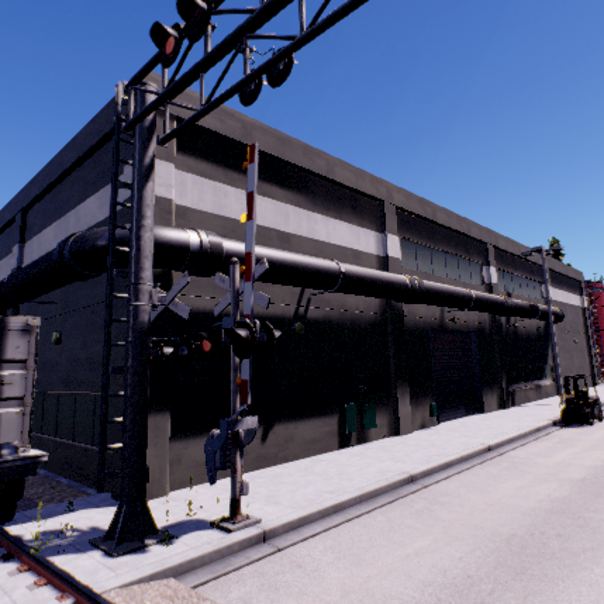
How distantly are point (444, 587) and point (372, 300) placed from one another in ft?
41.3

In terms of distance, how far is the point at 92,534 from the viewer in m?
8.77

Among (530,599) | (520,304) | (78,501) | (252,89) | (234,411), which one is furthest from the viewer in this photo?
(520,304)

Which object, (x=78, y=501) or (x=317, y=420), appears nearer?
(x=78, y=501)

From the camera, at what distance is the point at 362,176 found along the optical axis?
18.5m

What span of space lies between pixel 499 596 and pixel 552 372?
3194 cm

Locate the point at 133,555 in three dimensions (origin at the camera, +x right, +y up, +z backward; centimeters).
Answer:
(-274, -410, -767)

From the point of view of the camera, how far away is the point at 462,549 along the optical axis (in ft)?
25.7

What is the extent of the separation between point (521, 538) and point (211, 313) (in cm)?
896

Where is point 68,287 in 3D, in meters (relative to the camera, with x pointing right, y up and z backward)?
(-7.71, 0.53, -15.23)

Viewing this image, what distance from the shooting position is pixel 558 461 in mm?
13892

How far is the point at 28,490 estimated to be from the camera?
42.5 ft

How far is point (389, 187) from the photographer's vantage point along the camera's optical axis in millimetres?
19915

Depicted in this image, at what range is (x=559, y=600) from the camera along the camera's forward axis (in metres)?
6.07

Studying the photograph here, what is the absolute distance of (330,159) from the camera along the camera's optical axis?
17.1 metres

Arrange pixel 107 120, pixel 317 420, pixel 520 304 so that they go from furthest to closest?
1. pixel 520 304
2. pixel 317 420
3. pixel 107 120

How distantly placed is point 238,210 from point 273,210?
1.50 meters

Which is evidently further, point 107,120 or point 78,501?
point 107,120

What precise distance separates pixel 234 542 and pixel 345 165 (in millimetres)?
14059

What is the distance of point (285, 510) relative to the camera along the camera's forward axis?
31.5ft

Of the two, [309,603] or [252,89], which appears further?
[252,89]

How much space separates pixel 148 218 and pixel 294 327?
7076 mm

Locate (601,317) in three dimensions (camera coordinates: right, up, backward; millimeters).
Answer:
(38098, -1791, -55841)
